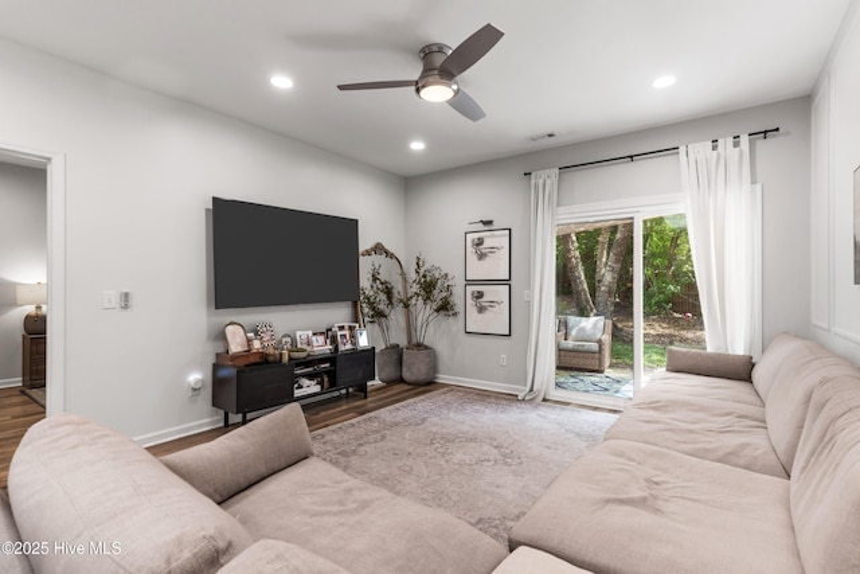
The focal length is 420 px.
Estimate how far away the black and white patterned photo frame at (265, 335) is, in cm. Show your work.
Edge pixels: (263, 321), (268, 349)
True size ≈ 26.3 cm
Size in the image = √((268 − 263)² + (349 − 321)²) = 28 px
Depth = focal length × true size ÷ size in the image = 420 × 26.3 ÷ 28 = 394.5 cm
